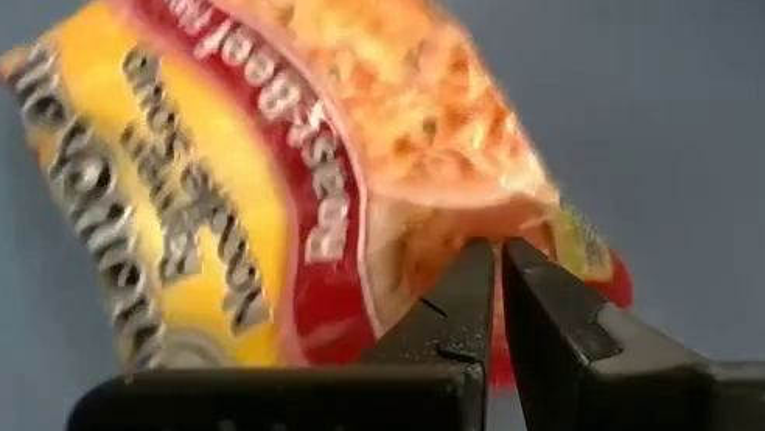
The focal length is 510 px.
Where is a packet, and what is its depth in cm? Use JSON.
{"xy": [279, 142], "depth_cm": 10.8}
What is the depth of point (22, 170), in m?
0.147
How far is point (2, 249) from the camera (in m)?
0.142
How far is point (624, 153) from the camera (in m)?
0.143
